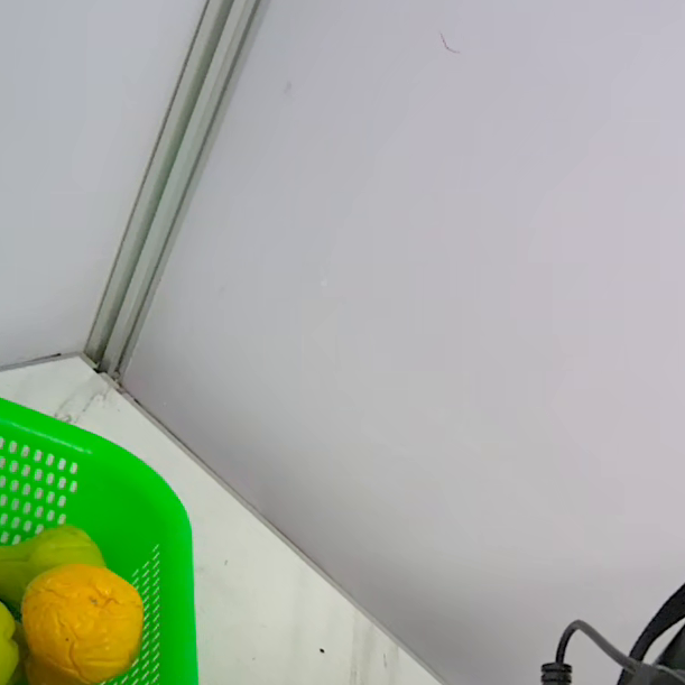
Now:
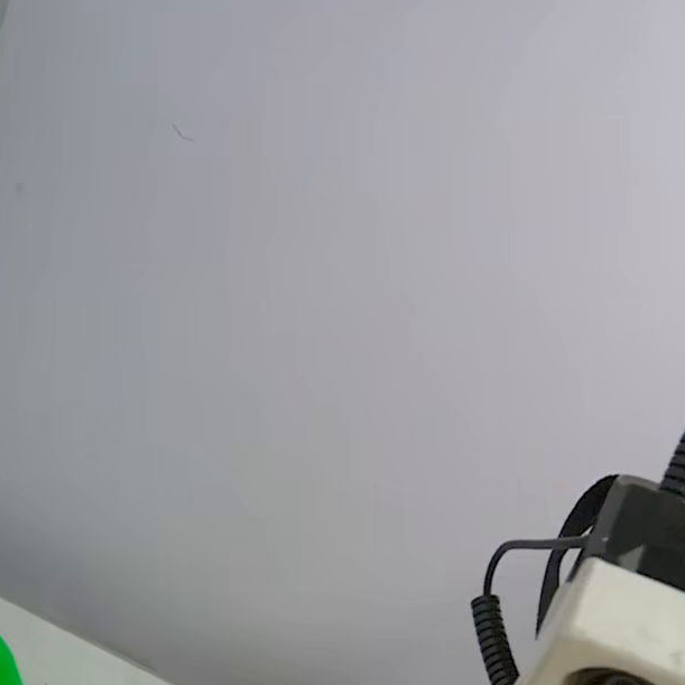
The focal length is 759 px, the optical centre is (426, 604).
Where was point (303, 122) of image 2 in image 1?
[573, 43]
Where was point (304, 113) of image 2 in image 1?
[576, 33]
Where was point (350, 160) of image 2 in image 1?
[614, 90]
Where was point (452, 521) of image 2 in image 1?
[640, 495]
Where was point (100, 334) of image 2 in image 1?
[336, 241]
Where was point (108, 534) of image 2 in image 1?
[309, 434]
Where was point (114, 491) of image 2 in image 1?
[322, 395]
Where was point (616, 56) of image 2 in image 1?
out of view
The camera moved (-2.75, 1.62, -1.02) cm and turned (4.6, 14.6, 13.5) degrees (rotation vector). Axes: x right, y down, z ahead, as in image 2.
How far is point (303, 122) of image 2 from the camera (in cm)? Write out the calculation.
Same point in image 1: (573, 43)
Lens distortion: small, but non-square pixels can throw off triangulation
Depth by eye ≈ 58.5 cm
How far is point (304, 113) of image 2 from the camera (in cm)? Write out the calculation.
Same point in image 1: (576, 33)
Lens distortion: small, but non-square pixels can throw off triangulation
Depth by eye ≈ 58.3 cm
